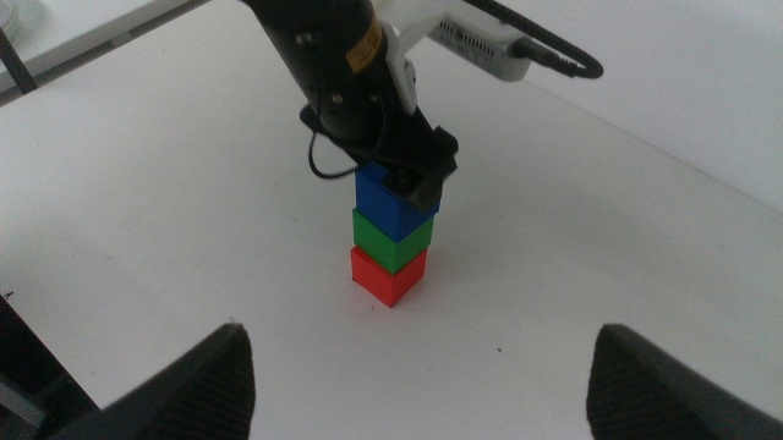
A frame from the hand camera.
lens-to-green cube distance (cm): 45
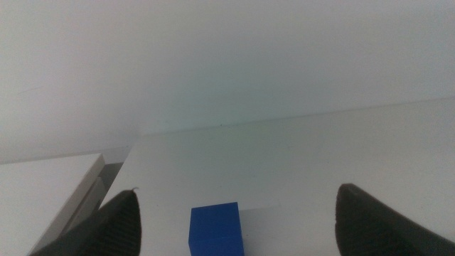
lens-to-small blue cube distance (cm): 31
